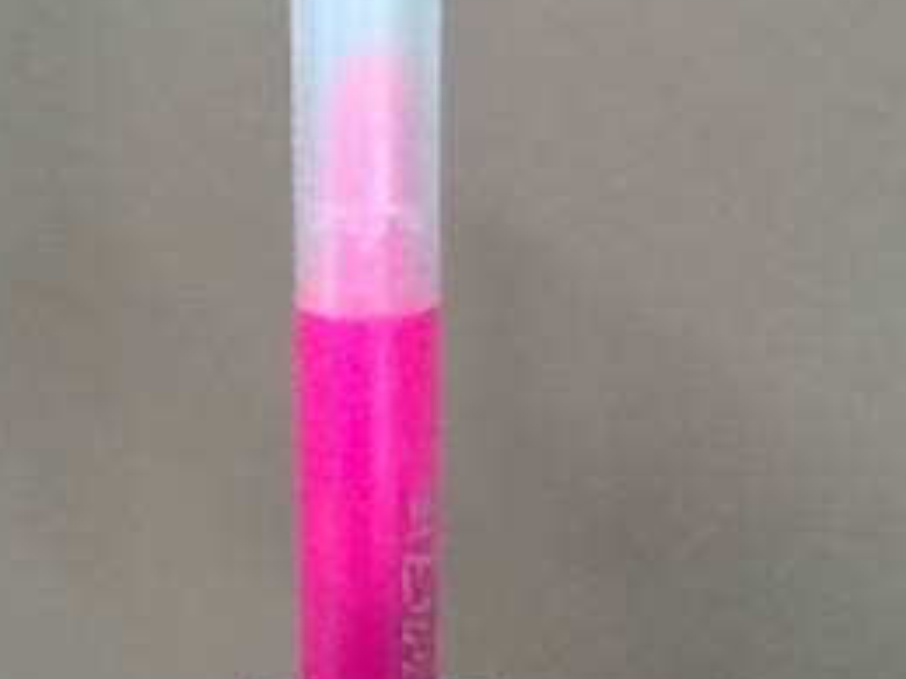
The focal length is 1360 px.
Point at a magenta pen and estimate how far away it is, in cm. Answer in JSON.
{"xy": [362, 15], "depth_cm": 14.2}
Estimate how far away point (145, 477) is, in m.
0.29
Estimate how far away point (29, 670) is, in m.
0.30
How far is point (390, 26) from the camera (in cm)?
14.3
